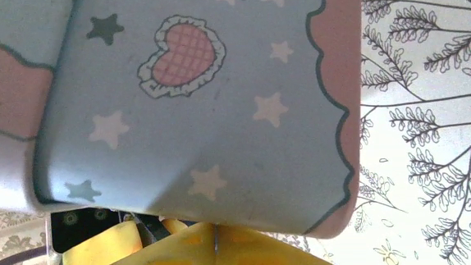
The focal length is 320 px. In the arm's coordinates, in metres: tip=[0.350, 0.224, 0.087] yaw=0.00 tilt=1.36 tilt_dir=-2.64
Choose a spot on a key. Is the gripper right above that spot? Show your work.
Key: at (216, 235)
Going straight down, the gripper lands at: (425, 180)
Gap right in the picture ~ 0.003 m
Gap up in the picture ~ 0.013 m (measured in the arm's xy plane; from this camera angle, the point appears below the landing spot)
Picture right, in the arm's axes = (cos(yaw), sin(yaw)) = (cos(0.00), sin(0.00)) = (1.000, 0.000)
Picture up, in the arm's axes = (-sin(yaw), cos(yaw)) = (0.000, 1.000)
Move = gap right * picture right + gap up * picture up = 0.003 * (1.000, 0.000) + 0.013 * (0.000, 1.000) = (0.003, 0.013) m
Target = tip + move = (0.350, 0.224) + (0.003, 0.013) = (0.353, 0.237) m
Length of the move = sqrt(0.003**2 + 0.013**2) = 0.013 m
Lined up (within 0.02 m)? 0.013 < 0.02, so yes
